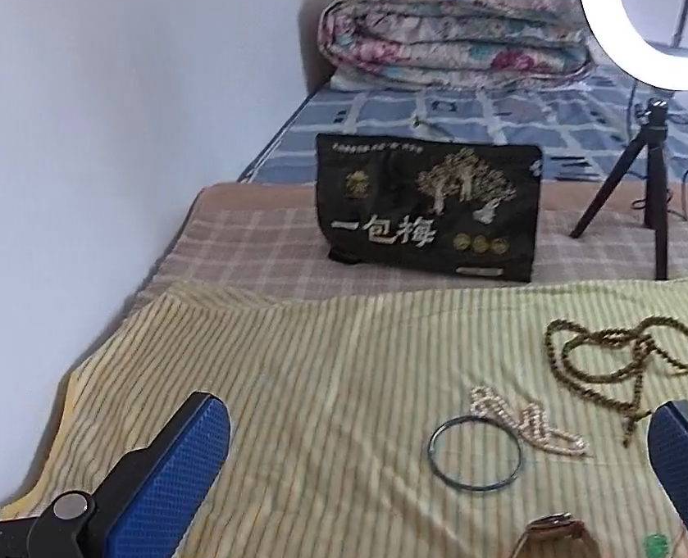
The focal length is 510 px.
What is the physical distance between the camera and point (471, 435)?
0.361m

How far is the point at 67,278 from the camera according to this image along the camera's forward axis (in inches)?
17.41

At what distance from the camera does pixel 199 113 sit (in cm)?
70.4

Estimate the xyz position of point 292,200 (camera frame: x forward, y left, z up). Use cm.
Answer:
(70.4, 7.4, 10.9)

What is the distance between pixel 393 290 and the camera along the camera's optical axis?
1.705 feet

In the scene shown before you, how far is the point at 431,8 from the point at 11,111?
1.028 meters

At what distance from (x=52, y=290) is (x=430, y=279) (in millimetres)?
385

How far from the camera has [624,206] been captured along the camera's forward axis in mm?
618

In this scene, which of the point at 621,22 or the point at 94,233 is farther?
the point at 94,233

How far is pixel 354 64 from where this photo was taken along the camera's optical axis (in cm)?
118.8

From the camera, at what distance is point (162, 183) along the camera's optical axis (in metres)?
0.619

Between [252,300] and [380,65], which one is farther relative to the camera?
[380,65]

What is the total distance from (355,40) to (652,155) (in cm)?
89.6

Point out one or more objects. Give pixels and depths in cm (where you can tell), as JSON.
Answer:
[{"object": "black printed bag", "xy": [429, 207], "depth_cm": 50.9}, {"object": "red cord", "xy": [658, 553]}, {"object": "pearl strand", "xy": [531, 428]}, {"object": "brown bead necklace", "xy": [621, 351]}, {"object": "blue-green bangle", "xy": [476, 461]}, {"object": "striped yellow cloth", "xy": [285, 379], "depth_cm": 42.6}]

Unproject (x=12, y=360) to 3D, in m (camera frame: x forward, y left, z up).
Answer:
(0.361, 0.288, -0.071)

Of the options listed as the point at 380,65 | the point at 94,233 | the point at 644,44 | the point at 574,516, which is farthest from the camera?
the point at 380,65

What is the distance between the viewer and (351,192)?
531mm

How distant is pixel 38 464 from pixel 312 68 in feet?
3.945
